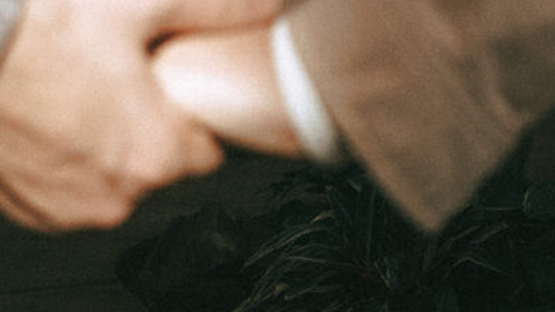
How long do you think the white shirt cuff at (304, 100) is? Reply in plain English.
Answer:
I'd say 8.1 cm.
